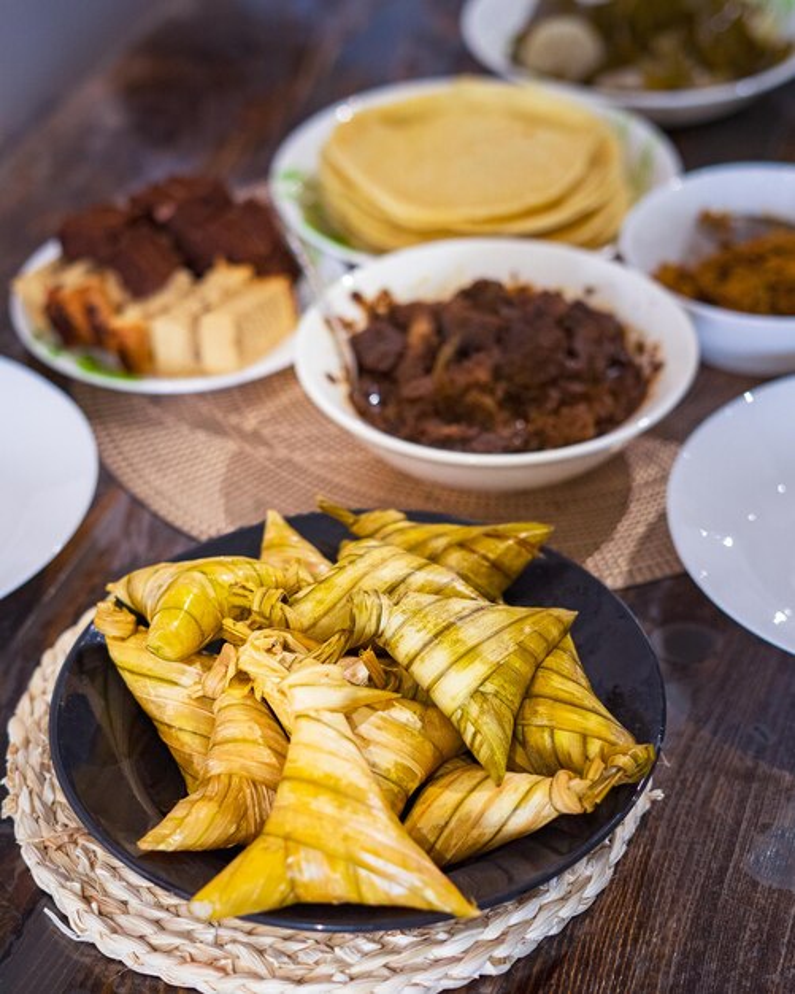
<question>From this vantage point, how far off is the shredded meat dish at 497,369? (Unit: metres) A rough figure will do. Answer in JSON.</question>
<answer>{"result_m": 0.91}</answer>
<question>How much does the white plate with green rim at 321,126 measure along its longest side? (Unit: metres) A rough figure will do. Answer in JSON.</question>
<answer>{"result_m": 0.26}</answer>
<question>What distance is the white plate with green rim at 321,126 from the camera at? (Unit: metres) A rough figure will do. Answer in JSON.</question>
<answer>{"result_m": 1.19}</answer>
<question>What's the camera's distance to the woven rattan placemat at 318,456? (Unit: metres) A rough figure will do. Answer in JSON.</question>
<answer>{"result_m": 0.97}</answer>
<question>Need to know how long the shredded meat dish at 497,369 is before moving on. (Unit: metres) A rough figure will do. Answer in JSON.</question>
<answer>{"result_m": 0.15}</answer>
<question>Roughly how long would you say the yellow pancake at 549,223 is? (Unit: metres) A rough figure will do. Answer in JSON.</question>
<answer>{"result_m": 0.18}</answer>
